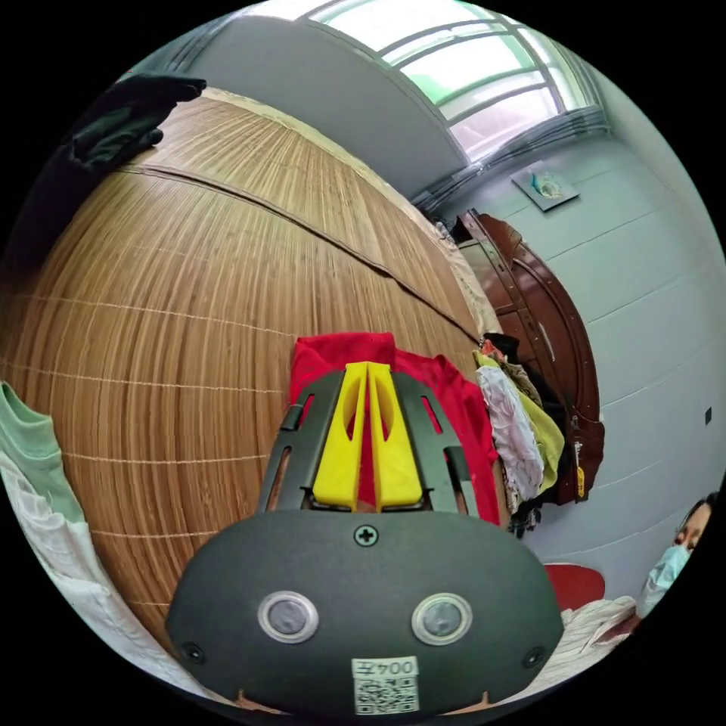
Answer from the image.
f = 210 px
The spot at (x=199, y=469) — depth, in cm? 11.7 centimetres
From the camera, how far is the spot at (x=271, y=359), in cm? 19.1 centimetres
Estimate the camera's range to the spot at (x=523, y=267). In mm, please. 1226 millimetres
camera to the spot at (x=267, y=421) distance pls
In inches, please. 6.7 inches
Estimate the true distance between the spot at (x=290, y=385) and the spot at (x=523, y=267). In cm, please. 179.7 centimetres
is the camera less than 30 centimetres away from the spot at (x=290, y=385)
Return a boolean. true
